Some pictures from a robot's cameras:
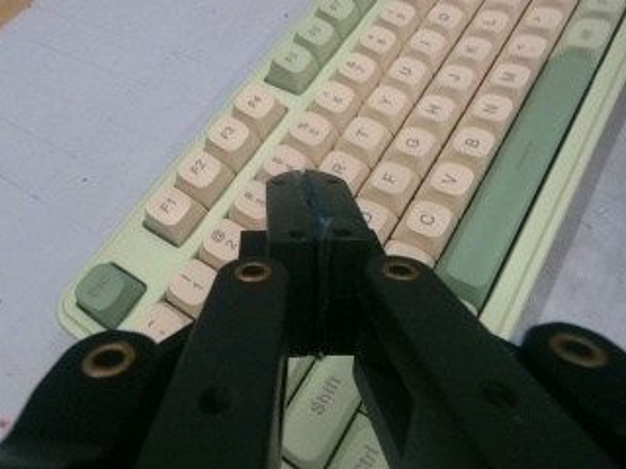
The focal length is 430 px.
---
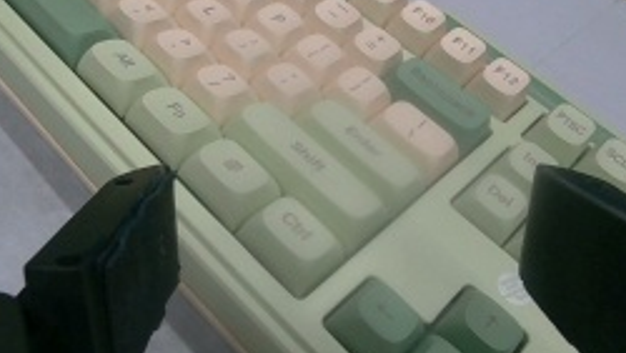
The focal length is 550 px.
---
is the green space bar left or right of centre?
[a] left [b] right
[a]
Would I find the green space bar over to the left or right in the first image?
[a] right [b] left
[a]
